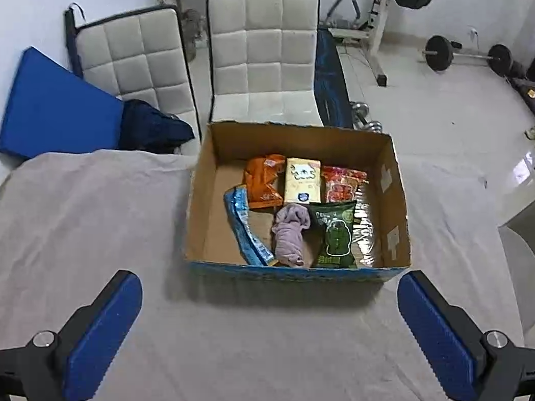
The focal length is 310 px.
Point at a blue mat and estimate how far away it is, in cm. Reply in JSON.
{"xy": [56, 109], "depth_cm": 71.4}
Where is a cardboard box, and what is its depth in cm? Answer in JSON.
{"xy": [204, 221], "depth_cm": 53.8}
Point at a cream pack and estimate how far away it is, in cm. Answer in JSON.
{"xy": [302, 181], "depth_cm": 56.2}
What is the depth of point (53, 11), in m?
0.705
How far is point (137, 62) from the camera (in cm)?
95.9
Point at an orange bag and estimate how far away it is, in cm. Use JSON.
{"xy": [263, 181], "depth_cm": 57.7}
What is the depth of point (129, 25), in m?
0.863
